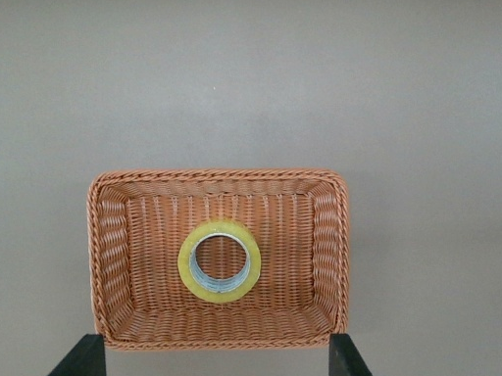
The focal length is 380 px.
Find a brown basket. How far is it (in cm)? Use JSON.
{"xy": [144, 211], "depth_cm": 55.4}
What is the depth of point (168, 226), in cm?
55.8
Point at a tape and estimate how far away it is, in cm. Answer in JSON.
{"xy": [214, 290], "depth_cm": 52.3}
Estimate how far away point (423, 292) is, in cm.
58.1
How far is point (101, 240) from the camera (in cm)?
50.7
